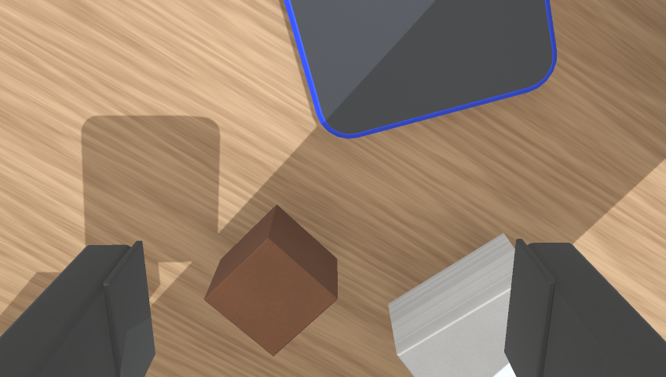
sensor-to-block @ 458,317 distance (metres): 0.183
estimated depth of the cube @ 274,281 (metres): 0.181
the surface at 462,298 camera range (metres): 0.190
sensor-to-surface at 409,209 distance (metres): 0.206
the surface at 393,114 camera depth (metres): 0.186
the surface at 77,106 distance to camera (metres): 0.194
